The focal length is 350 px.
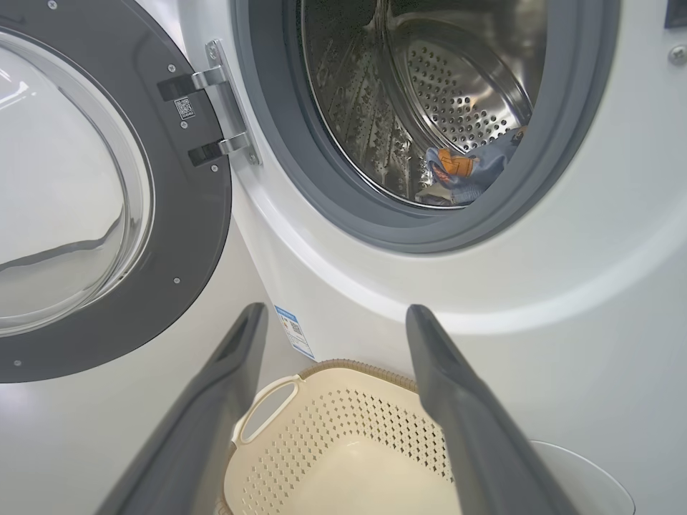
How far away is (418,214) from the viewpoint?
36.1 centimetres

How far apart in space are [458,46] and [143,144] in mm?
483

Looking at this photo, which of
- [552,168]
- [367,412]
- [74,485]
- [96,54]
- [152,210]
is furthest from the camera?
[74,485]

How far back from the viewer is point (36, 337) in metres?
0.388

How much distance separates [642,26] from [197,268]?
45.6 centimetres

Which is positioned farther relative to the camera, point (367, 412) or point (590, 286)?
point (367, 412)

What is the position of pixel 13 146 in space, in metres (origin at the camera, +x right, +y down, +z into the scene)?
(-0.311, -0.105, 0.316)

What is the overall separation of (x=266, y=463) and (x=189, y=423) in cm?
42.9

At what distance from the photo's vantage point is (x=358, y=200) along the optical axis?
41.3 cm

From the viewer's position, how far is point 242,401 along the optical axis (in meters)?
0.081

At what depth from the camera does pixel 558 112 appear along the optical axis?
208 mm

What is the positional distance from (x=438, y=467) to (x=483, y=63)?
0.574 meters

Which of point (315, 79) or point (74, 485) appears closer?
point (315, 79)

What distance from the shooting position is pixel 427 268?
0.348 metres

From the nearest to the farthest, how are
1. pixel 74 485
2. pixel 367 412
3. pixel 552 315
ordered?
pixel 552 315 < pixel 367 412 < pixel 74 485

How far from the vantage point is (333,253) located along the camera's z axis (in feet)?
1.463

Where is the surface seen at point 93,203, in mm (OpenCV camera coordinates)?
(-267, -58, 365)

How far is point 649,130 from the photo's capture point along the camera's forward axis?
0.612 feet

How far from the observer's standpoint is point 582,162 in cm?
21.6

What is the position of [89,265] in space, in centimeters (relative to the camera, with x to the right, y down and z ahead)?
(-29.2, 0.8, 38.8)

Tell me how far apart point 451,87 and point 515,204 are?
0.442 m

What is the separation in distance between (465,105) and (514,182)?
0.427 meters

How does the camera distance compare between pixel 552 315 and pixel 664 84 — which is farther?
pixel 552 315
